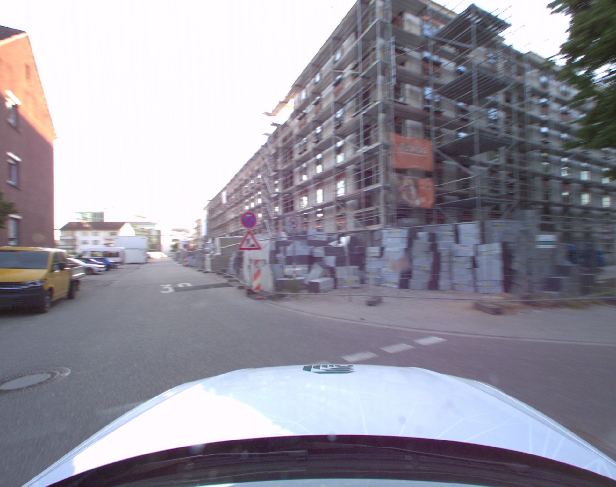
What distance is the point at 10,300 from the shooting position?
28.8 ft

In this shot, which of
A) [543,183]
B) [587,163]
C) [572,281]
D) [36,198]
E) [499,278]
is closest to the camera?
[499,278]

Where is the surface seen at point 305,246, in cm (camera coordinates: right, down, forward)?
(-7, 15, 1461)

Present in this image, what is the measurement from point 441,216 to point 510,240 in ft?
22.2

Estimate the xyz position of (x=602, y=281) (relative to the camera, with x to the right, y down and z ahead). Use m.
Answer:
(16.07, 2.05, 15.94)

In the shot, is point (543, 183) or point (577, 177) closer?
point (543, 183)

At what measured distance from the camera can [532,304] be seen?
687cm

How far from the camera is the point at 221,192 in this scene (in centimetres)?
5668

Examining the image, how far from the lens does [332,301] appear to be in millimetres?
9527

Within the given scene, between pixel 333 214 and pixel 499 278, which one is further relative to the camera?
pixel 333 214

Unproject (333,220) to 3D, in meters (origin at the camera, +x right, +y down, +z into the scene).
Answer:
(1.85, -1.61, 21.47)

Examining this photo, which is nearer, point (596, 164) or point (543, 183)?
point (543, 183)

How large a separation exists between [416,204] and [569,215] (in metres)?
18.4

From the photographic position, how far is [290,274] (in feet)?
43.1

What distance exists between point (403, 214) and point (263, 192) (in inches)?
881

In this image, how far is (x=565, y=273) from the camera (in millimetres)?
12410

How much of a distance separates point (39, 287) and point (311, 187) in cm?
1730

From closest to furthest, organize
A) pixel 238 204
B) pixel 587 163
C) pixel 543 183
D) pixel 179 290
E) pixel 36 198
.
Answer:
pixel 179 290
pixel 36 198
pixel 543 183
pixel 587 163
pixel 238 204

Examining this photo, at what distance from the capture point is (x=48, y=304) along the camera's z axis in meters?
9.84

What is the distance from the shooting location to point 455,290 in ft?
42.2

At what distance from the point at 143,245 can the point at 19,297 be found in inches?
2648

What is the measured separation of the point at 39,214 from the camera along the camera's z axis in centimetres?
1833

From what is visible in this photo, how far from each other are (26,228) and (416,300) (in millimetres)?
19115
